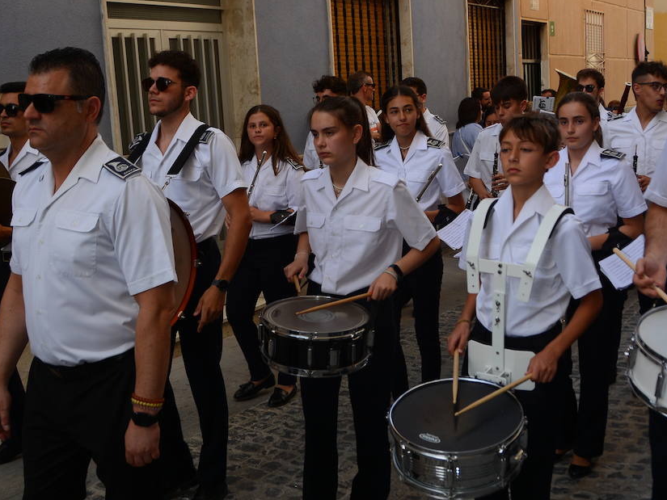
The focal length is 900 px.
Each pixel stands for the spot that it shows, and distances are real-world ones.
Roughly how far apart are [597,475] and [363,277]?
1.64m

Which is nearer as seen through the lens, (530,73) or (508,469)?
(508,469)

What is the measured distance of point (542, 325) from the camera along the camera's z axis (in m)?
3.25

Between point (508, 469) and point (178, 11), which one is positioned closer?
point (508, 469)

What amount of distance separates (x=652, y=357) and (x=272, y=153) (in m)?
3.58

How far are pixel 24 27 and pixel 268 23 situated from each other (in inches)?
105

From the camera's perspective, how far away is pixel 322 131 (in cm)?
380

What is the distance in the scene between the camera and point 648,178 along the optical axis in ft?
20.9

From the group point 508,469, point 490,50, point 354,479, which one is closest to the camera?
point 508,469

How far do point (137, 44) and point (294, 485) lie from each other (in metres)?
4.19

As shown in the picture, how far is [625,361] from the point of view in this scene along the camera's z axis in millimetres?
6512

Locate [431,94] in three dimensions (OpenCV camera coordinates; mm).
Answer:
(1199, -1895, 10990)

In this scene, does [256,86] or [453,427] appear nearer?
[453,427]

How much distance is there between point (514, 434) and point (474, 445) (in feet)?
0.45

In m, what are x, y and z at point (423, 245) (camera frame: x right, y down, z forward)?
(0.40, -0.02, 3.94)

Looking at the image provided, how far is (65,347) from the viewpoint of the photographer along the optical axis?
9.36ft

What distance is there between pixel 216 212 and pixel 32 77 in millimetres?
1804

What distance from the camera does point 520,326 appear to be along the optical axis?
3273 millimetres

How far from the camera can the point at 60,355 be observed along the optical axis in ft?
9.39

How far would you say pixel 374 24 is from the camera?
10.1m

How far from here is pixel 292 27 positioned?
8.39 meters

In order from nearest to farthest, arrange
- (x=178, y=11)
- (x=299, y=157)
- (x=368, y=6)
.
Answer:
(x=299, y=157)
(x=178, y=11)
(x=368, y=6)

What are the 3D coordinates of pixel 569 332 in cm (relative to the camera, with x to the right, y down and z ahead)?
(82, 29, 308)
